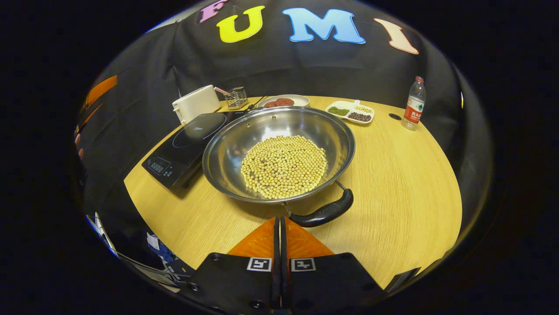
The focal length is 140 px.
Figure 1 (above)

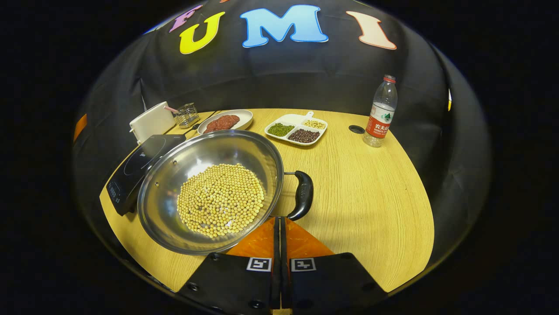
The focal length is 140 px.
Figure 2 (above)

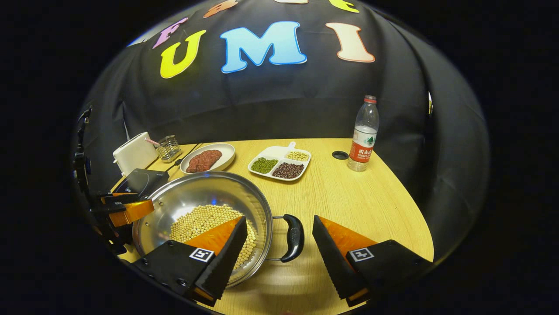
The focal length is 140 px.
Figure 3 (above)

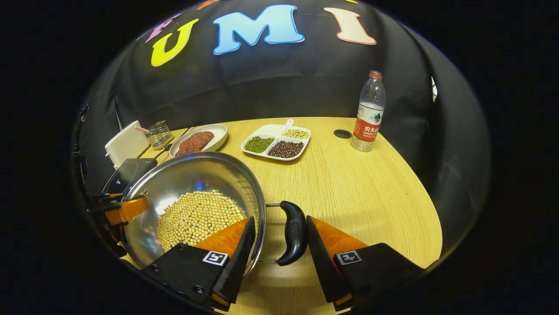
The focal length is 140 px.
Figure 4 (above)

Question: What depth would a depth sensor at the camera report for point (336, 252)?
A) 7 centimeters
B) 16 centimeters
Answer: A

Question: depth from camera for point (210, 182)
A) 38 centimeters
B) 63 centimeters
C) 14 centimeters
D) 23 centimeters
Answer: D

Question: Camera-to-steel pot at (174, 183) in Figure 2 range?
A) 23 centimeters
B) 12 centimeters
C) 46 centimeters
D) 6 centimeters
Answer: A

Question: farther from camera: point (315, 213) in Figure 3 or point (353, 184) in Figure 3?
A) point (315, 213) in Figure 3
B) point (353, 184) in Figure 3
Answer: B

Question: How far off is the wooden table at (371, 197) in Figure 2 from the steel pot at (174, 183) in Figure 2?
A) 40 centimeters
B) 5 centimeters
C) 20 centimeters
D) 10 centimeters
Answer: A

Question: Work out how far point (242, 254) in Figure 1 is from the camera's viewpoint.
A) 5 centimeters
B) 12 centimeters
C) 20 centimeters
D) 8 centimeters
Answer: D

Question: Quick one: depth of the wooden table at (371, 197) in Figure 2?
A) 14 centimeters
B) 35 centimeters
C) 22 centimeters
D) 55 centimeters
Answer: C

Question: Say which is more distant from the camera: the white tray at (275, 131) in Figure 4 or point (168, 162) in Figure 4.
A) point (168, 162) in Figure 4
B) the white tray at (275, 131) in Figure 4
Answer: B

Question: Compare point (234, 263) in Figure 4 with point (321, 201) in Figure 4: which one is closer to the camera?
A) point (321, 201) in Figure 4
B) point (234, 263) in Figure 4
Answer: B

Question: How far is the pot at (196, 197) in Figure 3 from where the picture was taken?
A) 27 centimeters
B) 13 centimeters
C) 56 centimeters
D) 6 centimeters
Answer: A

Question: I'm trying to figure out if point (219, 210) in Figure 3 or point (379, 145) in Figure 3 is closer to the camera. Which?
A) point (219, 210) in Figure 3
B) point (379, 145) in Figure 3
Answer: A

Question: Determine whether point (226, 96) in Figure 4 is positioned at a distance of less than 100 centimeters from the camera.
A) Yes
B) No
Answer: A

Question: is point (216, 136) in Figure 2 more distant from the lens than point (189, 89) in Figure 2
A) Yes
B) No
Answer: B

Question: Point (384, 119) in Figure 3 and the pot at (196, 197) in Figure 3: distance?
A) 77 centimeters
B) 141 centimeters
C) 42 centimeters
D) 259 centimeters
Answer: A

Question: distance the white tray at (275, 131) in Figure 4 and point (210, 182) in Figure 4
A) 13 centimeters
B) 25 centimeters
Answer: B

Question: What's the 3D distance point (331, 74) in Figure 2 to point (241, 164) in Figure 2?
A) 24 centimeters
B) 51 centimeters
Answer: B

